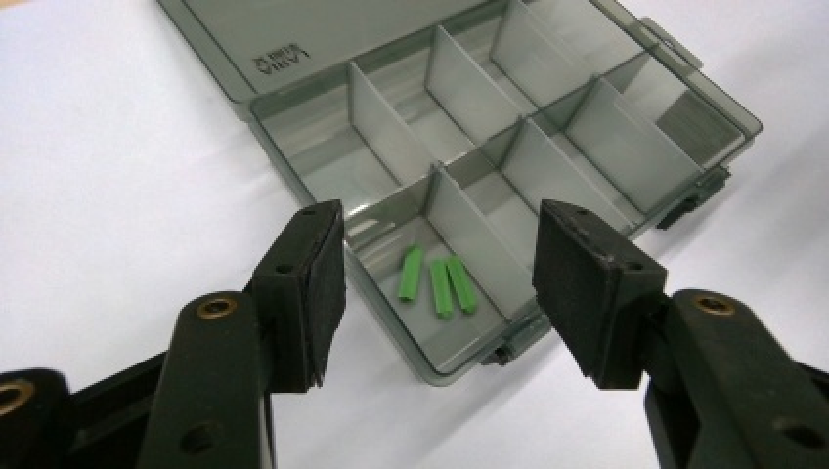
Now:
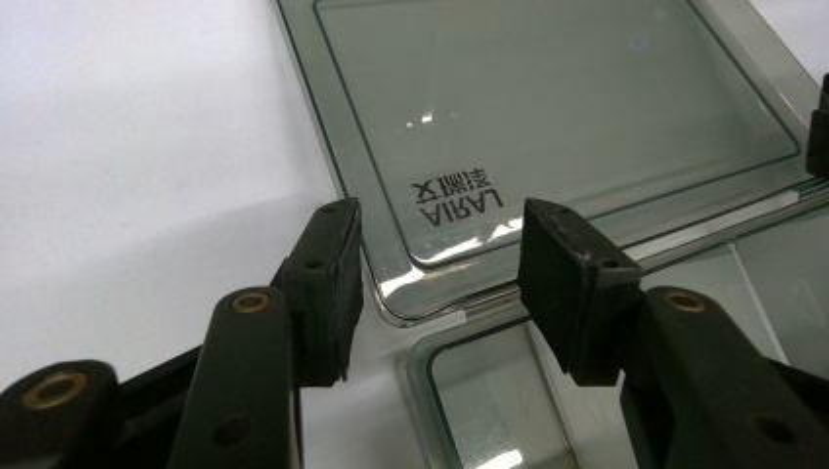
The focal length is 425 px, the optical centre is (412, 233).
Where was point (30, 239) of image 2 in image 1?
[41, 148]
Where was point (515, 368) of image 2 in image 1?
[355, 153]
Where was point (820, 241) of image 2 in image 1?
[521, 20]
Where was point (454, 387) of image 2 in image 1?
[315, 170]
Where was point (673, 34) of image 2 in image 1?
out of view
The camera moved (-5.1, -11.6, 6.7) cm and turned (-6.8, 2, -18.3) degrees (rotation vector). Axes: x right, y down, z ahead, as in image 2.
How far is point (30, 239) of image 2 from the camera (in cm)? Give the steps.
Same point in image 1: (41, 148)
Lens distortion: small
Corrected for the turn = (41, 148) rotated by (6.8, -2, 18.3) degrees = (53, -35)
Disparity in y = -35 - 239 = -274 px
Pixels from centre = -35 - 233 = -268 px
Depth = (focal length * move down - pixels from centre * move ahead) / disparity = (425 * (-11.6) - (-268) * 6.7) / (-274) = (-4930 - (-1795.6)) / (-274) = -3134.4 / (-274) = 11.4 cm
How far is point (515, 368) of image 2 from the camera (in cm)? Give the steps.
Same point in image 1: (355, 153)
Lens distortion: small
Corrected for the turn = (355, 153) rotated by (6.8, -2, 18.3) degrees = (375, 83)
Disparity in y = 83 - 368 = -285 px
Pixels from centre = 83 - 233 = -150 px
Depth = (focal length * move down - pixels from centre * move ahead) / disparity = (425 * (-11.6) - (-150) * 6.7) / (-285) = (-4930 - (-1005)) / (-285) = -3925 / (-285) = 13.8 cm
